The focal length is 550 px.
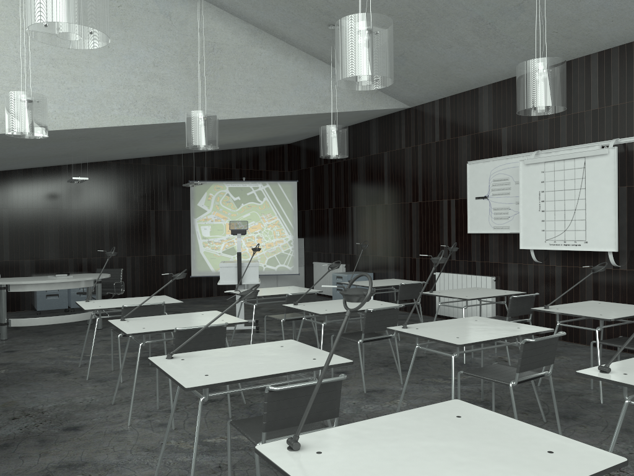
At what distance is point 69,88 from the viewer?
20.1 ft

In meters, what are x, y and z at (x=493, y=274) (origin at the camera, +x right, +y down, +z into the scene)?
(2.34, 0.48, 7.30)

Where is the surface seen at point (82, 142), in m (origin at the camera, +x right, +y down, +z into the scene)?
(-3.12, -1.26, 7.30)

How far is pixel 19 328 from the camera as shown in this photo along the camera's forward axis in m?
7.78

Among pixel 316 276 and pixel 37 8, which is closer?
pixel 37 8

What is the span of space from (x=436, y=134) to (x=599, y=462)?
6.98m

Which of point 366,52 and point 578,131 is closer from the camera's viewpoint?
point 366,52

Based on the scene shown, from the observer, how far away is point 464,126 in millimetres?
7718

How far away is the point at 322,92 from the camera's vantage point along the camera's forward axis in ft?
25.7

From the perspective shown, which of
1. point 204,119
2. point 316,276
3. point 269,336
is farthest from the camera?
point 316,276

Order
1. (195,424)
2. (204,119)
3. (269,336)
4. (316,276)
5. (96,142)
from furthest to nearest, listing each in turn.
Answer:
(316,276) → (96,142) → (269,336) → (204,119) → (195,424)

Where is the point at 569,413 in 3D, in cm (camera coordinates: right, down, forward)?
(183, 127, 397)

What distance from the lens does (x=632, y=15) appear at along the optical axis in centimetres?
534

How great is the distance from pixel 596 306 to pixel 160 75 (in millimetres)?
5358

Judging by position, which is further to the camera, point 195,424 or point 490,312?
point 490,312

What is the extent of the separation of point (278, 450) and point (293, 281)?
9.74m

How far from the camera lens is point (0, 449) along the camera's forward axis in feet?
11.3

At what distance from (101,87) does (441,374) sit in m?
4.84

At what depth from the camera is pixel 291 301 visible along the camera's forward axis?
5.67 metres

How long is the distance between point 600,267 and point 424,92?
428 centimetres

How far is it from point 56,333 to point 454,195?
19.0 ft

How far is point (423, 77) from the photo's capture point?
24.9ft

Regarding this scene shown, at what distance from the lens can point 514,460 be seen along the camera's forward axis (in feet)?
5.41
